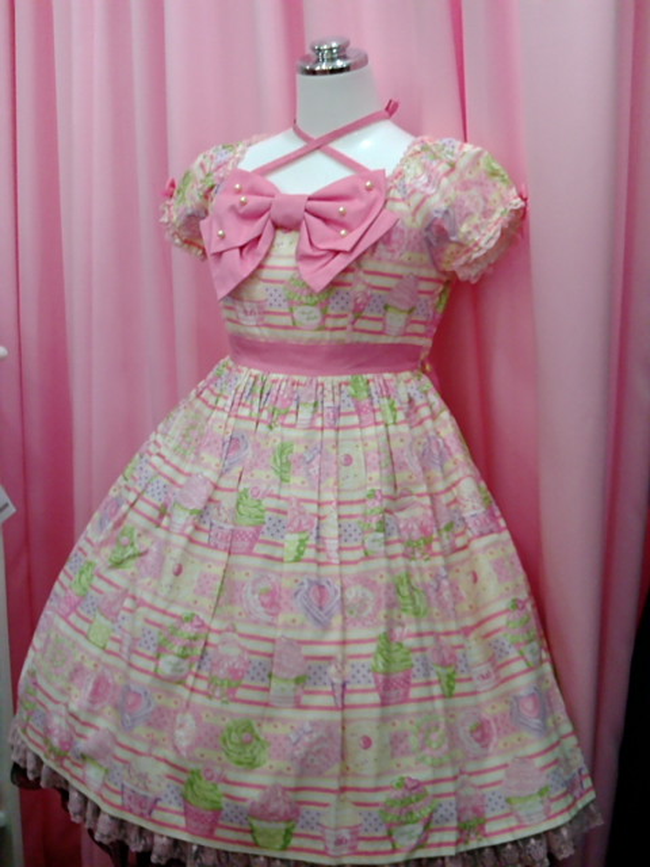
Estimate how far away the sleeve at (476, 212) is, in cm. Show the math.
Edge pixels: (472, 145), (472, 282)
Real span ≈ 17.4 cm
Span in the image = 282 − 145 = 137 px
Focal length ≈ 880 px
Depth = focal length × real span / span in the image = 880 × 17.4 / 137 = 111.8 cm
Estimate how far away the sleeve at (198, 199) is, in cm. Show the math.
Edge pixels: (240, 142), (193, 252)
Real span ≈ 17.8 cm
Span in the image = √((240 − 193)² + (252 − 142)²) = 120 px
Depth = focal length × real span / span in the image = 880 × 17.8 / 120 = 130.5 cm
